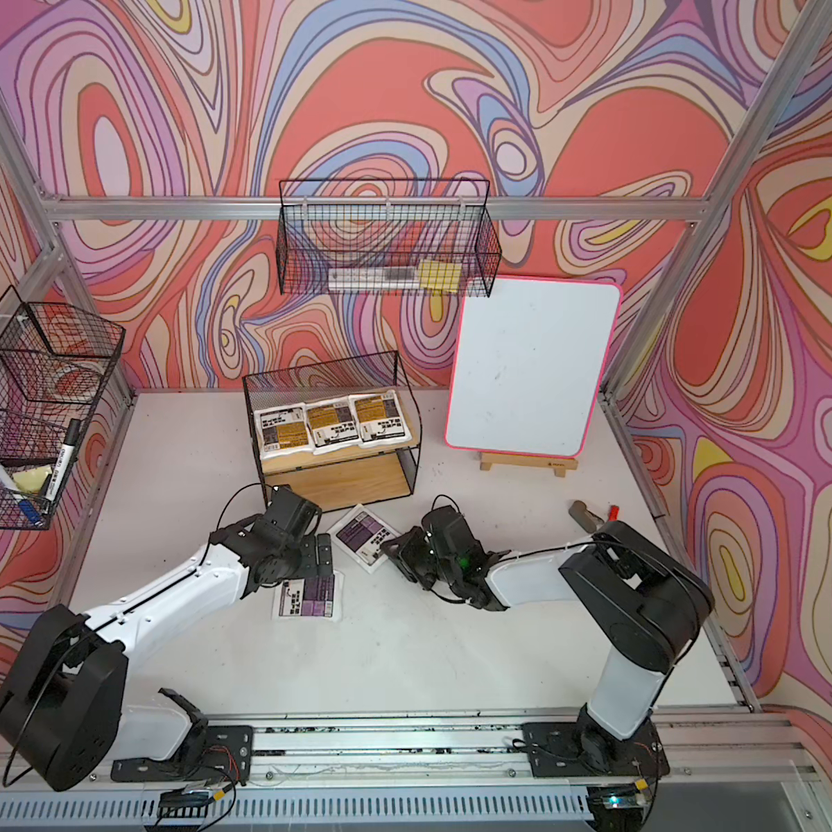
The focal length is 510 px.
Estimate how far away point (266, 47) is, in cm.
75.8
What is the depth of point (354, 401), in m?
0.958
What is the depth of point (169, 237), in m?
0.975
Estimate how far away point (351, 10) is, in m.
0.730
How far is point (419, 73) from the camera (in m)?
0.788
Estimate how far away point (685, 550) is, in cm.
101.0
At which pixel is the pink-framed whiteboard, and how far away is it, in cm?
(528, 376), 96.9 cm
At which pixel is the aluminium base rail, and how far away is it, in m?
(254, 774), 0.741 m
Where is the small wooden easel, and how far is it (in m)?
(559, 465), 1.030 m
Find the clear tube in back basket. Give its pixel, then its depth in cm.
(349, 278), 83.1 cm
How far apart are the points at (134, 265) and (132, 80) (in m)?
0.322
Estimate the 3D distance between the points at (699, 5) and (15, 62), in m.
0.996
